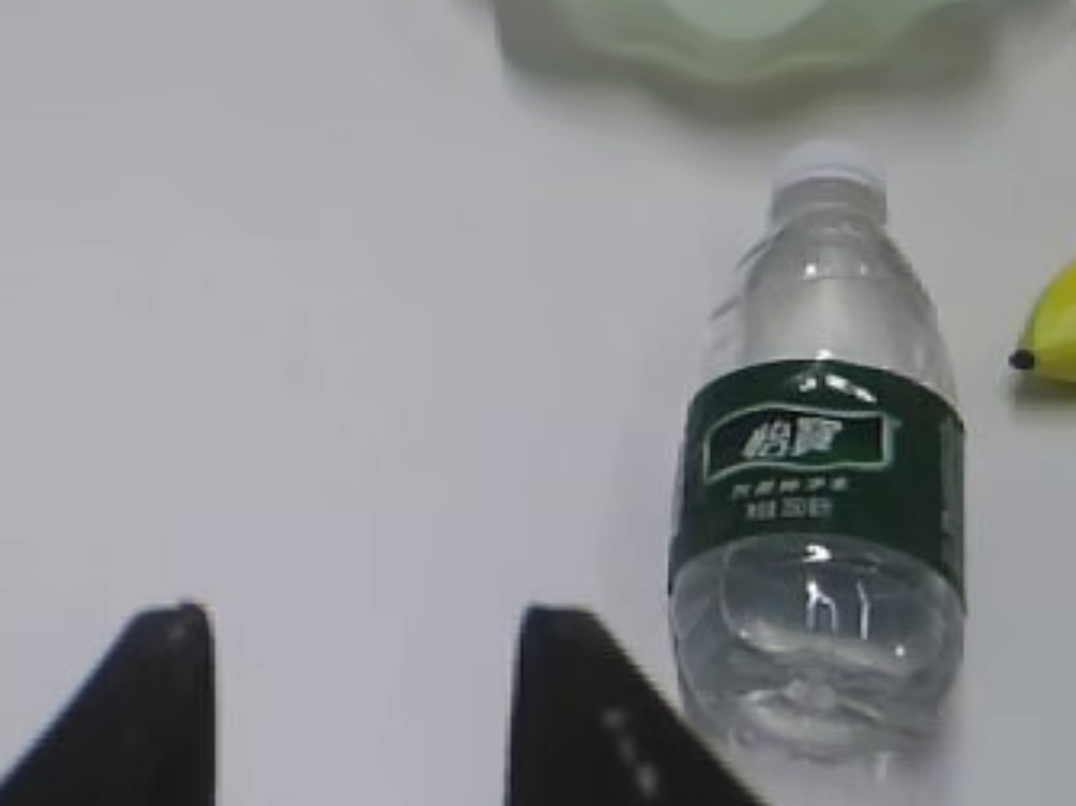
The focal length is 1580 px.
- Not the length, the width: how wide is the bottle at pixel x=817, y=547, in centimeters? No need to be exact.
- Best guess: 6 centimeters.
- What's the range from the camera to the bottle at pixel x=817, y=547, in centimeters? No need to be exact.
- About 35 centimeters from the camera.
